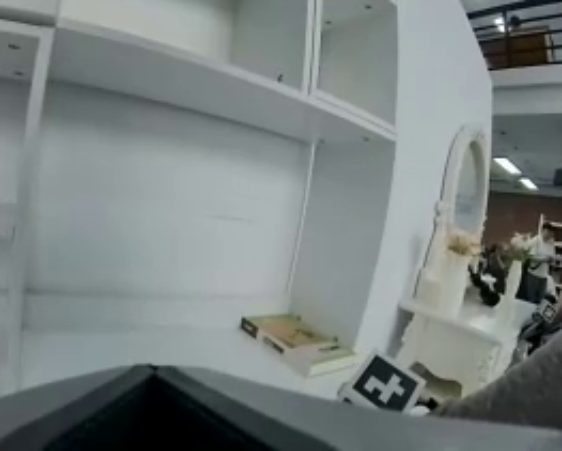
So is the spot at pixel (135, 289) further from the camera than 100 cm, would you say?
No.
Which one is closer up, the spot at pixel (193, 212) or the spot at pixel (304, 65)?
The spot at pixel (304, 65).
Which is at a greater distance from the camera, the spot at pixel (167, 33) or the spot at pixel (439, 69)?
The spot at pixel (439, 69).
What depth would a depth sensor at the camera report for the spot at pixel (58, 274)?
Approximately 52.3 cm.
